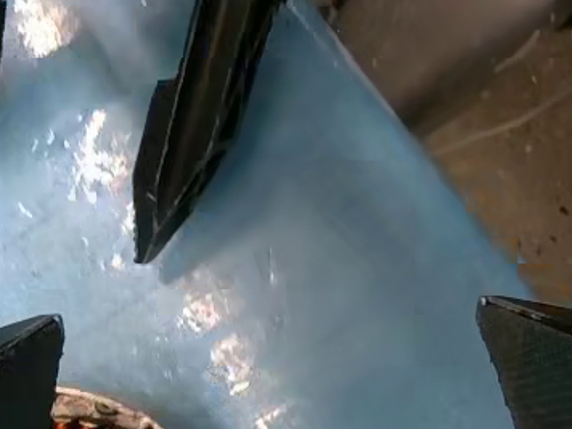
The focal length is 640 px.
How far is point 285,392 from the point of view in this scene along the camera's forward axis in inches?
6.94

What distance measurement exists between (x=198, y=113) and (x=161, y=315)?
0.06 meters

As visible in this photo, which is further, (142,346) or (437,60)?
(437,60)

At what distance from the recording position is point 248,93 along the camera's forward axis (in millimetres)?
159

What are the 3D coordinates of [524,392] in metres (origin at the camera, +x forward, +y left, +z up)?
(0.095, -0.034, -0.026)

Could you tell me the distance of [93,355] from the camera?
17.8 cm

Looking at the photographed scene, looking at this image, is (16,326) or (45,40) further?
(45,40)

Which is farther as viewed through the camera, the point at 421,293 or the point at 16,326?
the point at 421,293

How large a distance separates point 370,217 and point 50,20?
0.12 metres

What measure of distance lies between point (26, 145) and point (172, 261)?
0.202 ft

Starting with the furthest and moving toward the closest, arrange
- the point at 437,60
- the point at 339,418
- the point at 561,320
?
the point at 437,60
the point at 339,418
the point at 561,320

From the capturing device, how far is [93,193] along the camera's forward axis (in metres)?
0.19

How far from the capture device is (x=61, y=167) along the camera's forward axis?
0.631 feet

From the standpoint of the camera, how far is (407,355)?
0.585 ft

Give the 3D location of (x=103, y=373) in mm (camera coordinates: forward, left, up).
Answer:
(176, 52, -46)

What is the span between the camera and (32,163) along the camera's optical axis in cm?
19.3

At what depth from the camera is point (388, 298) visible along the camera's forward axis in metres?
0.18

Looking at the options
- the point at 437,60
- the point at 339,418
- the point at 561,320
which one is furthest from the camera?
the point at 437,60

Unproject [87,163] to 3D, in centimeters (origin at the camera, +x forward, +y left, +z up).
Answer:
(19.2, 6.2, 1.6)

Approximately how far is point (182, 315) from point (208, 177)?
0.139ft

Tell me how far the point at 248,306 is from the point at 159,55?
8.4cm

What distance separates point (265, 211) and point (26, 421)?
113mm

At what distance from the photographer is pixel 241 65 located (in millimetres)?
149
